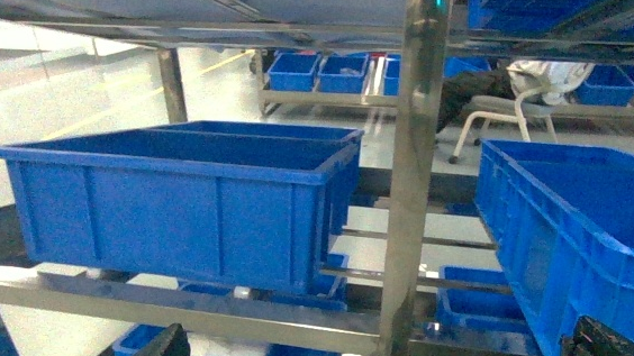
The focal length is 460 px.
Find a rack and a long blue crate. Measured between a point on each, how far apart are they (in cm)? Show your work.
Rack: at (406, 15), depth ≈ 38.1 cm
Long blue crate: at (197, 206), depth ≈ 59.4 cm
Gap across the image ≈ 28.3 cm
Depth gap = 59.4 - 38.1 = 21.3 cm
Straight-line distance = √(gap across the image² + depth gap²) = √(28.3² + 21.3²) = 35.4 cm
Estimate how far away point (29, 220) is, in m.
0.650
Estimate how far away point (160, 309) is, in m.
0.600
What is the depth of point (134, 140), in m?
0.908
